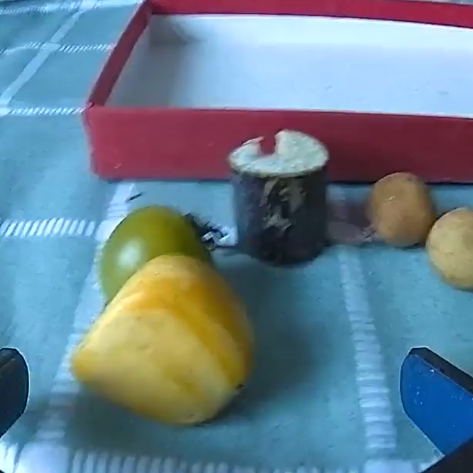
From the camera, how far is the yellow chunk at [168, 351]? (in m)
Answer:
0.141 m
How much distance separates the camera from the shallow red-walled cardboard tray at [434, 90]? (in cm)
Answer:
32.3 cm
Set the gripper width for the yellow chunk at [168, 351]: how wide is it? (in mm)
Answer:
40 mm
